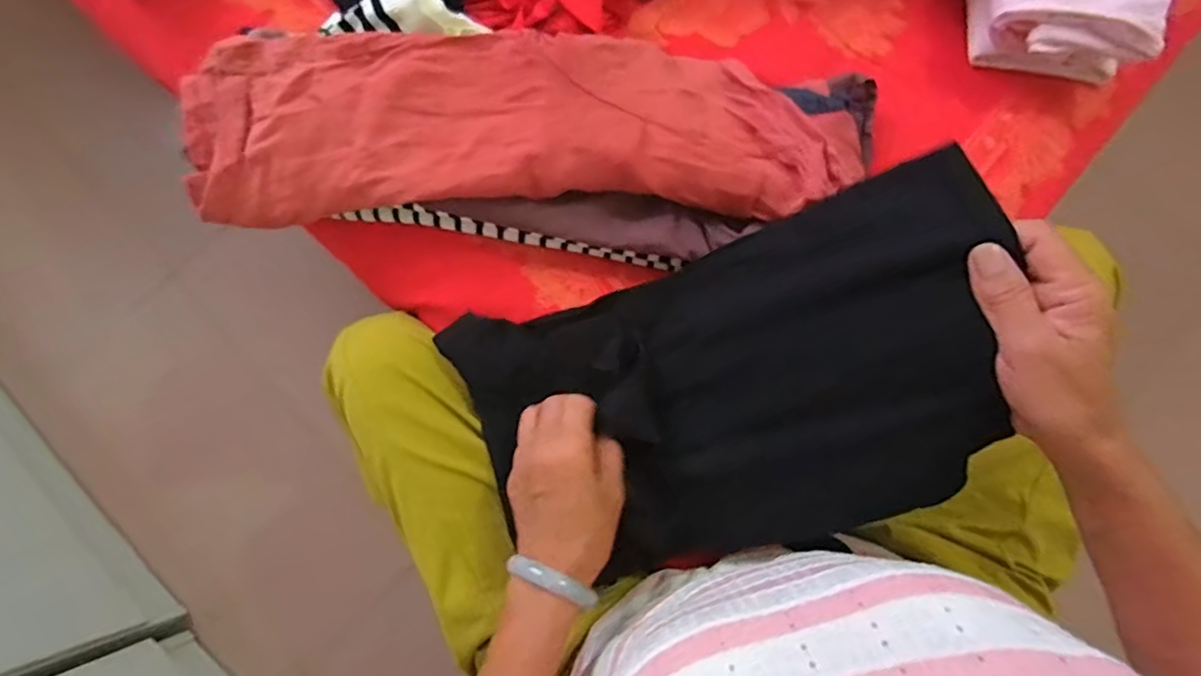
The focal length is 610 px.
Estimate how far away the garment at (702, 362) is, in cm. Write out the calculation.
Edges: (484, 444), (1024, 253)
Real span: about 40.9 cm
Apparent span = sqrt((1024 - 484)^2 + (444 - 253)^2) = 573 px
Depth = focal length * real span / apparent span = 610 * 40.9 / 573 = 43.5 cm
